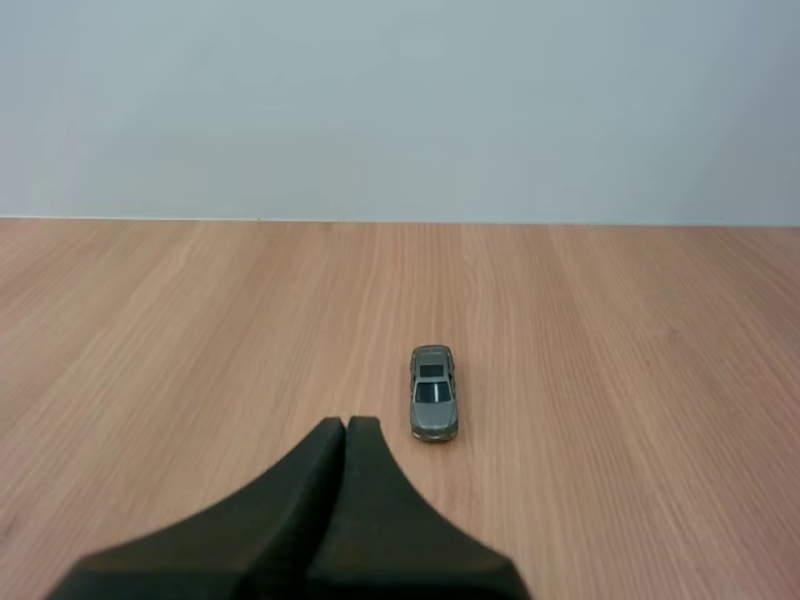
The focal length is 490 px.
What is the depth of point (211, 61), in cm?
40.1
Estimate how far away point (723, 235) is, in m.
0.447
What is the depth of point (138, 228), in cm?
48.2
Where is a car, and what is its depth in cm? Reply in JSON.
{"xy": [434, 405], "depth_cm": 26.6}
